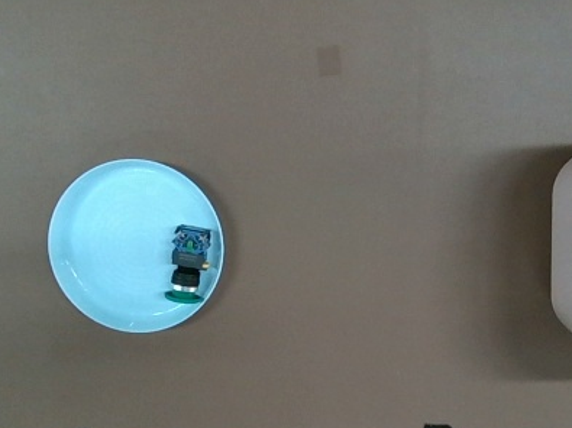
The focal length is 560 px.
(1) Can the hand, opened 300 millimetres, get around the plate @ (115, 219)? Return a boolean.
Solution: True
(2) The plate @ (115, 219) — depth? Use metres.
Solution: 0.595 metres.
